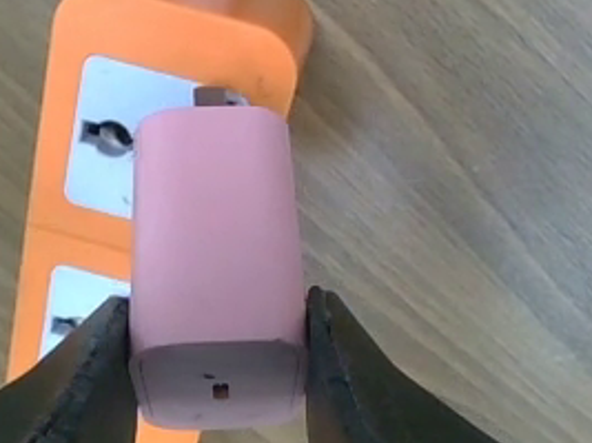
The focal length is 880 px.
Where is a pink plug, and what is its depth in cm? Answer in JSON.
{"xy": [218, 273], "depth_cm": 13.0}
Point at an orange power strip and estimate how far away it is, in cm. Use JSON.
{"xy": [140, 23], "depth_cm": 16.6}
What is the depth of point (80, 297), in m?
0.196
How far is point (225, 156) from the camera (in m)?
0.140
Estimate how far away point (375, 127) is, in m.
0.200
